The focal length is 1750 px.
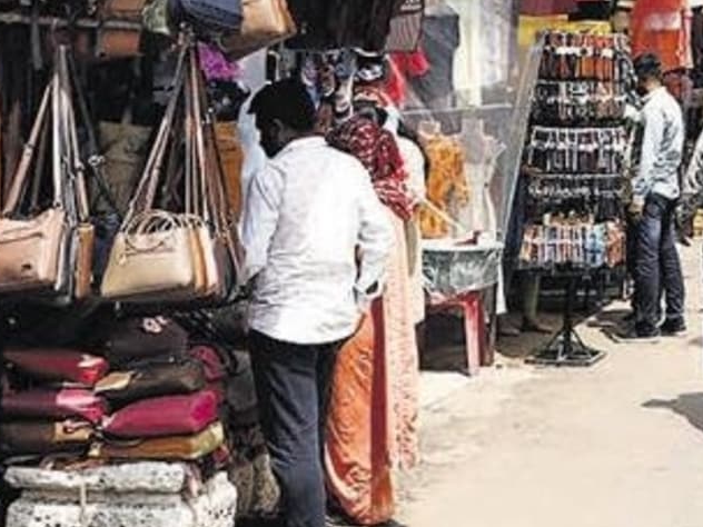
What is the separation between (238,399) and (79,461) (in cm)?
94

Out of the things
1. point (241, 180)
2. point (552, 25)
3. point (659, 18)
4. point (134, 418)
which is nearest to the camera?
point (134, 418)

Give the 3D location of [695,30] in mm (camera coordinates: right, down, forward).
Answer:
(4145, -2805, 20740)

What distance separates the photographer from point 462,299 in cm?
1016

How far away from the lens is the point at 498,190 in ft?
35.0

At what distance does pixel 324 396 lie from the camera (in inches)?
269

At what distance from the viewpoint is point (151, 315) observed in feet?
20.4

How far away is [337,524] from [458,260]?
3.04 metres

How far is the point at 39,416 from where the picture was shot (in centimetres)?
587

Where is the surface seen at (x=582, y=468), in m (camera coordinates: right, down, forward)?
(1.08, 0.96, 8.20)

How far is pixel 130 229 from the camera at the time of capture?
5.64 metres

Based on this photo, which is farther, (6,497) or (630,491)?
(630,491)

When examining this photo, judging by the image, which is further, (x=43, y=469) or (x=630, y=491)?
(x=630, y=491)

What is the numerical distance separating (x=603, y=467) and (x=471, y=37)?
328 cm

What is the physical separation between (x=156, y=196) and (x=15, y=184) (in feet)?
1.67

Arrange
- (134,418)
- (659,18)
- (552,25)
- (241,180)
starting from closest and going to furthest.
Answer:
(134,418) < (241,180) < (552,25) < (659,18)

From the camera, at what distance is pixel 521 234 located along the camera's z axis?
11.3 meters

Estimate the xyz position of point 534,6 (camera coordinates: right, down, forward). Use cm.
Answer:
(116, -163, 1094)

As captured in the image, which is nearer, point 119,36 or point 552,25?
point 119,36

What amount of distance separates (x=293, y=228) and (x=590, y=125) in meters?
5.43

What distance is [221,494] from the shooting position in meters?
6.13

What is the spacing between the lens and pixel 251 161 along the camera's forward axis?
24.9 ft

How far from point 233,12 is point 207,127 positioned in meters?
0.73
